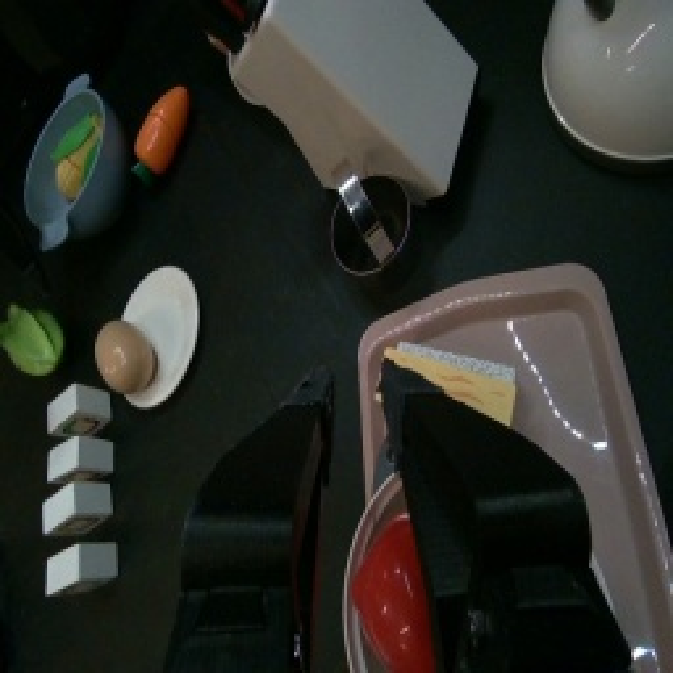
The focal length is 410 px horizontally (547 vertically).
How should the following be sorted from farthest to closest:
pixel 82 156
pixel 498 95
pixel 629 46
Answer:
pixel 82 156, pixel 498 95, pixel 629 46

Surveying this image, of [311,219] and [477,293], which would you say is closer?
[477,293]

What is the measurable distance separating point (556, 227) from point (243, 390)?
28.7 cm

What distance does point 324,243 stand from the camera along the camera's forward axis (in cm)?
39.6

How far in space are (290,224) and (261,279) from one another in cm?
5.1

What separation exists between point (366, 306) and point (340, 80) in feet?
0.459

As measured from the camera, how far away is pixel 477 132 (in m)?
0.358

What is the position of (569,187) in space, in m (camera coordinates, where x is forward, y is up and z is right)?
(0.314, 0.084, 0.177)

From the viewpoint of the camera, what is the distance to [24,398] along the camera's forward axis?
20.99 inches

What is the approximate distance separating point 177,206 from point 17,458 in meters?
0.310

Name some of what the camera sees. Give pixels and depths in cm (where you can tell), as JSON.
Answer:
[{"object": "white box", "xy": [356, 80], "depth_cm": 28.3}, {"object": "metal cup", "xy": [377, 224]}, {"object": "bowl", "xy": [69, 145]}, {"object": "pink plate", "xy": [566, 353], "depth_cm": 28.5}, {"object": "white teapot", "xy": [621, 59], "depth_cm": 26.4}, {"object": "starfruit", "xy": [24, 337], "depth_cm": 46.9}]

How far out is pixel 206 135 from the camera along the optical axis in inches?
20.34

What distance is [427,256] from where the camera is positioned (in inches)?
13.69

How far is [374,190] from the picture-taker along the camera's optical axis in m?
0.340

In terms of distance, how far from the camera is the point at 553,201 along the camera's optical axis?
316 millimetres

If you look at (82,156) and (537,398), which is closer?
(537,398)

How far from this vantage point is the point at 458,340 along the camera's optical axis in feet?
1.039

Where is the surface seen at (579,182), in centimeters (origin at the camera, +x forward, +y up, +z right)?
(31.2, 8.7, 18.4)
